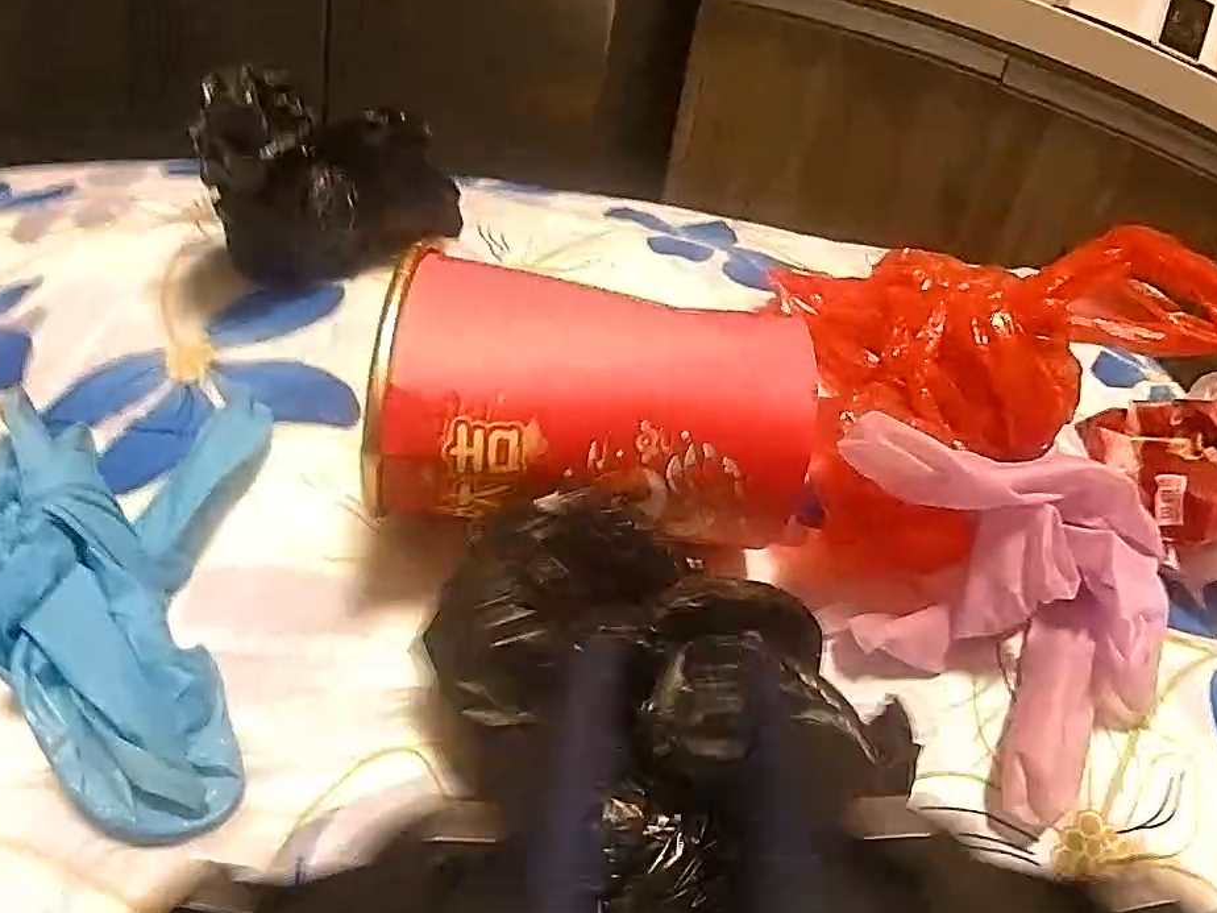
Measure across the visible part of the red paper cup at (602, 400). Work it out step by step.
Real size ~ 7.9 cm
Endpoints: (371, 374), (814, 425)
Apparent size = sqrt((814 - 371)**2 + (425 - 374)**2) = 446 px
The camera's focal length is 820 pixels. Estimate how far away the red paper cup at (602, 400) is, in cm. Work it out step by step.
Depth = focal length * real size / apparent size = 820 * 7.9 / 446 = 14.5 cm
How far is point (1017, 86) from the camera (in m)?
0.66
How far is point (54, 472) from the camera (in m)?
0.12
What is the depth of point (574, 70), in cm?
69.2
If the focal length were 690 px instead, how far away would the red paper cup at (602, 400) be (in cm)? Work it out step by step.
Depth = focal length * real size / apparent size = 690 * 7.9 / 446 = 12.2 cm
